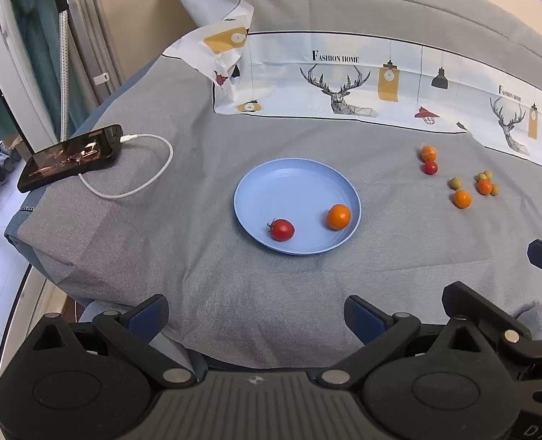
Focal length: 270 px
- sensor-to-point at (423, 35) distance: 20 inches
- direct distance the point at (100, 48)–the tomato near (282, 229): 37 inches
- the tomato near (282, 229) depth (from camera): 15 inches
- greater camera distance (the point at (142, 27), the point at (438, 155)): The point at (142, 27)
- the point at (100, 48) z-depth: 26 inches
